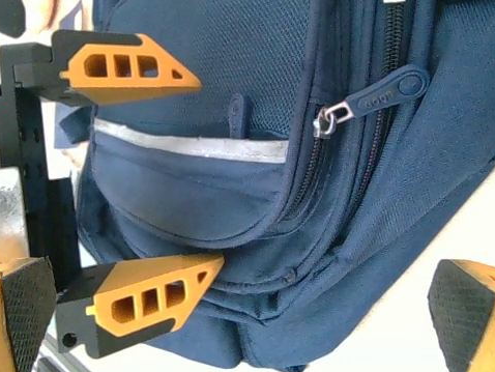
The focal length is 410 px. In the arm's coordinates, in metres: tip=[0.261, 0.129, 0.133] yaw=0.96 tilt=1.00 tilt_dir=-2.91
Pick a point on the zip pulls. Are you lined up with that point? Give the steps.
Zip pulls: pixel (374, 96)
Going straight down, the gripper lands at: (455, 240)
Error right in the image ≈ -0.003 m
Error up in the image ≈ 0.055 m
Image right, in the arm's axes = (cos(yaw), sin(yaw)) = (cos(0.96), sin(0.96)) = (0.574, 0.819)
Image up, in the arm's axes = (-sin(yaw), cos(yaw)) = (-0.819, 0.574)
Move = error right · image right + error up · image up = -0.003 · (0.574, 0.819) + 0.055 · (-0.819, 0.574) = (-0.047, 0.029) m
Goal = tip + move = (0.261, 0.129) + (-0.047, 0.029) = (0.214, 0.158) m
Length of the move = √((-0.047)² + 0.029²) = 0.055 m
Lined up (within 0.02 m)? 0.055 ≥ 0.02, so no
